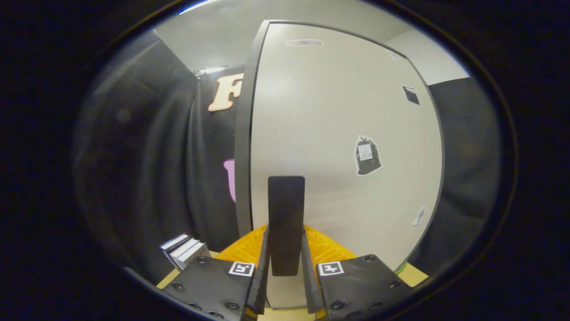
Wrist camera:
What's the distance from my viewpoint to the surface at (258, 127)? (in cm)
15.0 centimetres.

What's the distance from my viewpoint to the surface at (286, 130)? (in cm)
15.1 centimetres.

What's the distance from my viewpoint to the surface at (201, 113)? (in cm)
66.9 centimetres.

